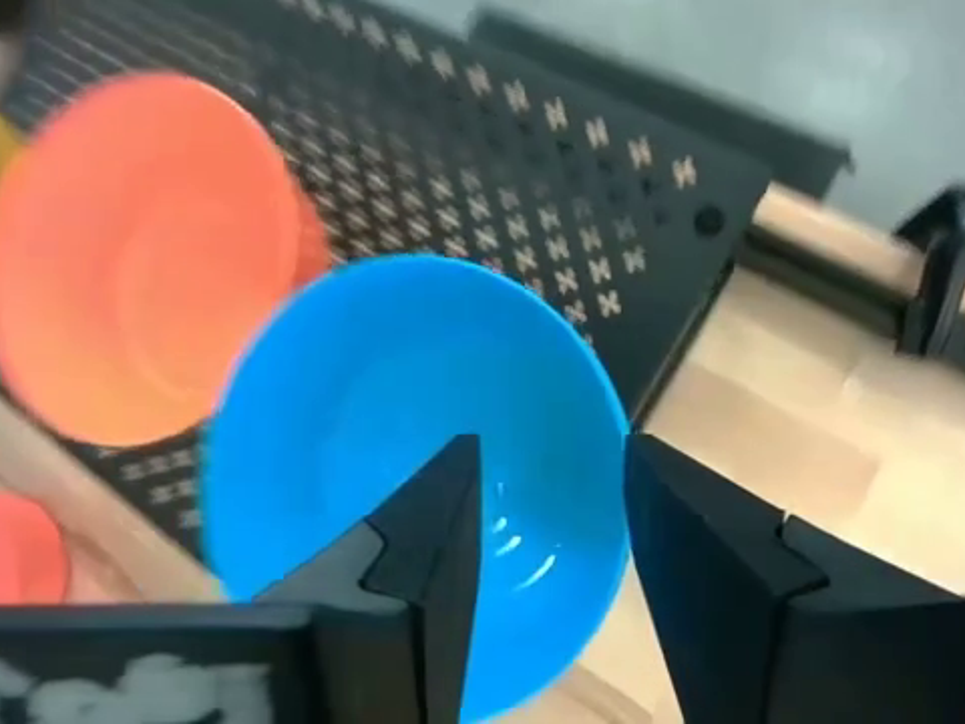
1. How do I reposition the tool tip sideways and up or down so it's aimed at the orange-red bowl at (137, 254)? Reply in plain English.
Needs 154 mm to the left and 5 mm up to point at the orange-red bowl at (137, 254).
2. Quick check: fingertips to the orange-red bowl at (137, 254), along the approach axis, how far? Tell me briefly.
Around 155 mm forward.
